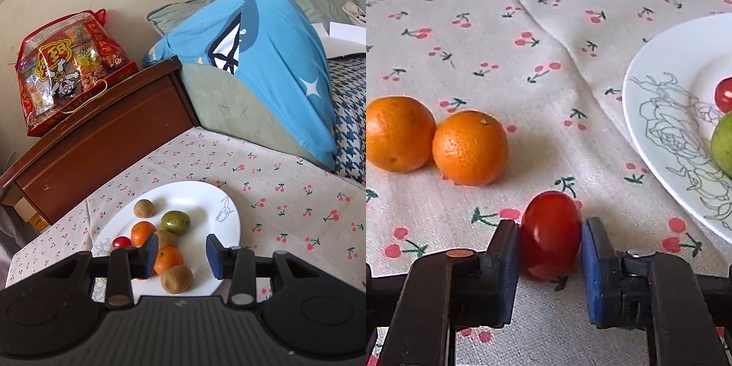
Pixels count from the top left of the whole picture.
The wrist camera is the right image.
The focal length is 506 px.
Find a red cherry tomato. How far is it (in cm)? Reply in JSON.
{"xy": [550, 235], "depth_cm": 14.2}
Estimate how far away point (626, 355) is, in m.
0.139
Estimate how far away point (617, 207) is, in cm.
18.4
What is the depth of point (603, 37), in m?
0.283
